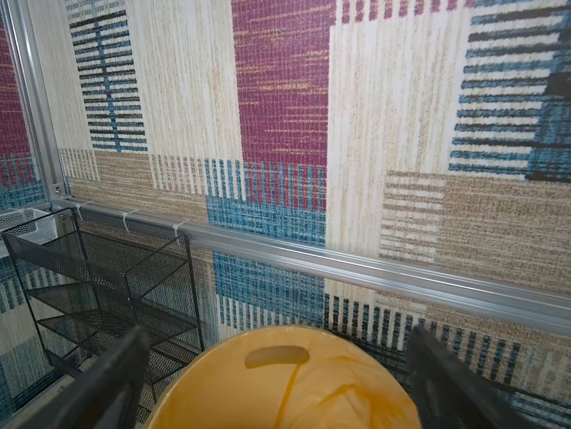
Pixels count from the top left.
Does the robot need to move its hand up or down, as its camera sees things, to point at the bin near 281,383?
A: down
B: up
A
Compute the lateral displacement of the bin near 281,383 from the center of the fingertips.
right by 0.007 m
